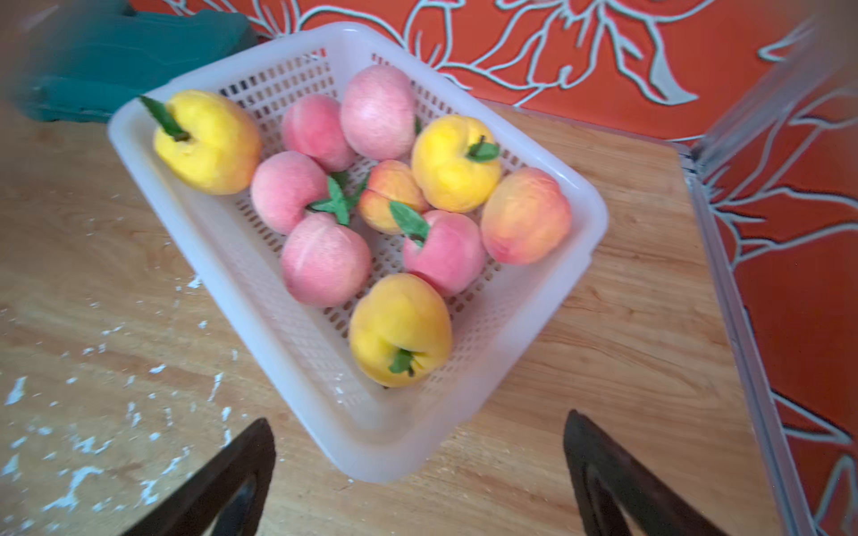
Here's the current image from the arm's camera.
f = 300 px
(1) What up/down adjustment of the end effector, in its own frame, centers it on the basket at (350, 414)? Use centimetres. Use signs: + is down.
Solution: 6.3
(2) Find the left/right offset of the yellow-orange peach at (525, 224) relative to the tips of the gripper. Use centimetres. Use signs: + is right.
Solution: 7.9
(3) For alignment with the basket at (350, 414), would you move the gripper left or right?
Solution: left
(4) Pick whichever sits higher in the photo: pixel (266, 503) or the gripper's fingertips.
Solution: the gripper's fingertips
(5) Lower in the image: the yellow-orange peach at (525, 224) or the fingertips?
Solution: the fingertips
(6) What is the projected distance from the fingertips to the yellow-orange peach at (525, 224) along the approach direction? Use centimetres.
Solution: 15.5
